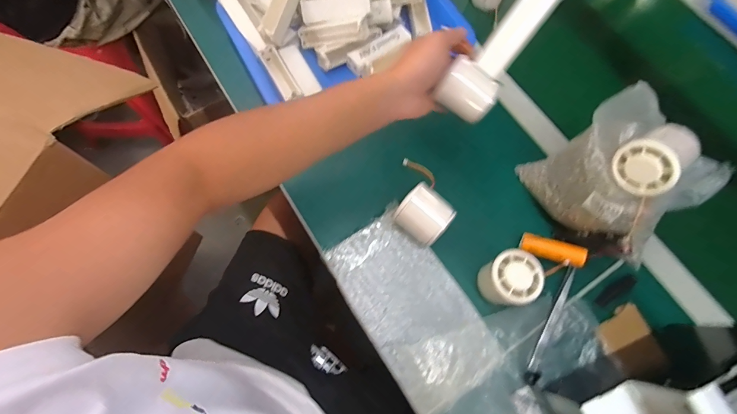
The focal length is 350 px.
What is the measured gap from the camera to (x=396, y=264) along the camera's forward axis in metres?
0.443

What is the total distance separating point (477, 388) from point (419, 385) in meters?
0.069

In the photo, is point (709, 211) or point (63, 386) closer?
point (63, 386)

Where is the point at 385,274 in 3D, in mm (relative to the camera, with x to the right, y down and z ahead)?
(21, 86, 439)

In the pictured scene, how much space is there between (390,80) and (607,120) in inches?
9.74

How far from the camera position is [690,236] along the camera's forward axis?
1.055m

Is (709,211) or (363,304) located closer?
(363,304)

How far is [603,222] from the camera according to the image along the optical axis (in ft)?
1.307

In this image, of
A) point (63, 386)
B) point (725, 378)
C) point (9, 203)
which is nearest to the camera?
point (63, 386)

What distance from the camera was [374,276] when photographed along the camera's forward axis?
0.437 meters

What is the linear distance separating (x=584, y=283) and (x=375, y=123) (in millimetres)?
344

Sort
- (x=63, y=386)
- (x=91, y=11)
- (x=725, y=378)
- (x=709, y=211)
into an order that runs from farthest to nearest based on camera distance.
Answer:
(x=709, y=211) > (x=91, y=11) > (x=725, y=378) > (x=63, y=386)

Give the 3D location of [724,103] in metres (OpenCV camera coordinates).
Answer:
(0.926, -0.269, 0.903)

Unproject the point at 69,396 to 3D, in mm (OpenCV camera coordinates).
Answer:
(-151, 96, 176)

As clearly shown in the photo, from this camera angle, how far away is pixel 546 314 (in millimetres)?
431

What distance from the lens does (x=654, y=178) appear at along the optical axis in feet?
1.139

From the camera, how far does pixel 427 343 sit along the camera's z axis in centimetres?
41.2

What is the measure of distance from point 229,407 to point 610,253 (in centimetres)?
42.8

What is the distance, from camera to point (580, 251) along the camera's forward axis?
424 mm

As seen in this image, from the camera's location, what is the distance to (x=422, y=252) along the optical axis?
451 millimetres

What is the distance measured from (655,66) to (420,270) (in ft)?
3.447

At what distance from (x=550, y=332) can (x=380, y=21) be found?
0.496m
